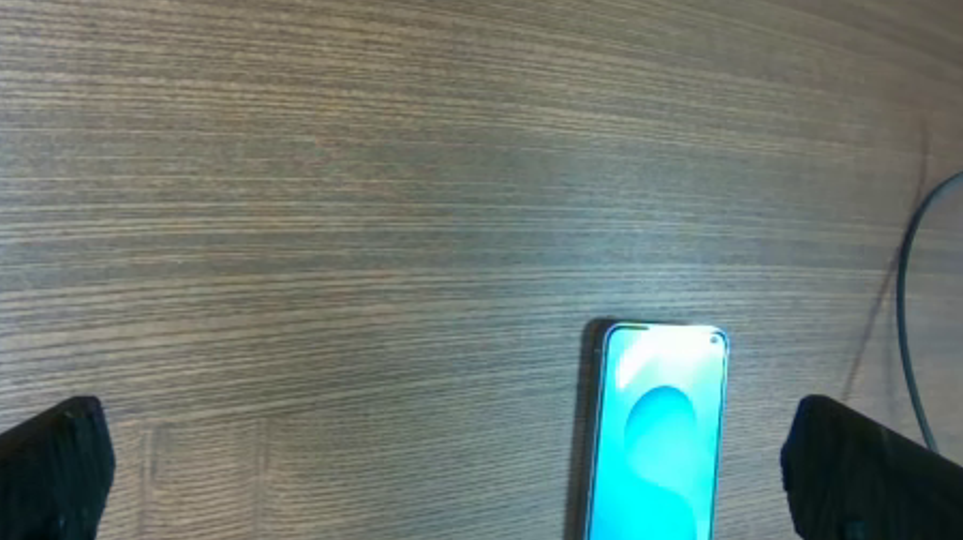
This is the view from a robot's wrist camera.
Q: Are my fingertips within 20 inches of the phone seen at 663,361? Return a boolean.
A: true
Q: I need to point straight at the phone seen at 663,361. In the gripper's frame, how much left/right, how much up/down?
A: 3.7 inches to the right, then 5.1 inches down
